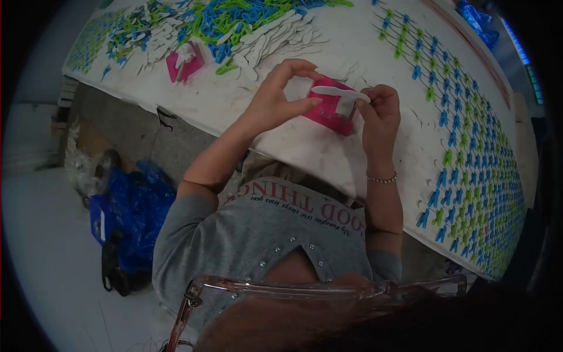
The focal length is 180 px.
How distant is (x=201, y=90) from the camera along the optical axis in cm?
37.6

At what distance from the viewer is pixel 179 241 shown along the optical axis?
184mm

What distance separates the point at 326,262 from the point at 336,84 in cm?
32.9

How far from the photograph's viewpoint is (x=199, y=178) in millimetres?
315

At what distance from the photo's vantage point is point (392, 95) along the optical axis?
0.207 m

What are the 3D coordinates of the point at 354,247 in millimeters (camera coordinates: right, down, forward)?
(119, 103, 247)

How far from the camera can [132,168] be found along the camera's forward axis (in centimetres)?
116.7

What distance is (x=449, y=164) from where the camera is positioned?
1.049 feet

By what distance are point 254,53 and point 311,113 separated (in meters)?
0.197

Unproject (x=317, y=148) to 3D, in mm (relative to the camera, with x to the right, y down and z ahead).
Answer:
(85, -68, 375)

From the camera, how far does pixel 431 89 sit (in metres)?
0.307

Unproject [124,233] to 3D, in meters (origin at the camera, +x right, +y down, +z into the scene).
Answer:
(-1.249, 0.432, 1.026)

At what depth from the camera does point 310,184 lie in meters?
0.462

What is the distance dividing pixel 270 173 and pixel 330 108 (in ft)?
0.728

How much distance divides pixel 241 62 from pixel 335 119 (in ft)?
0.838

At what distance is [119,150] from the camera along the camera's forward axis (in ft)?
4.064

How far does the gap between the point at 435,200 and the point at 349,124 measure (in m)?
0.320

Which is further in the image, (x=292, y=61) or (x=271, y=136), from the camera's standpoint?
(x=271, y=136)

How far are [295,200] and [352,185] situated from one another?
177 mm
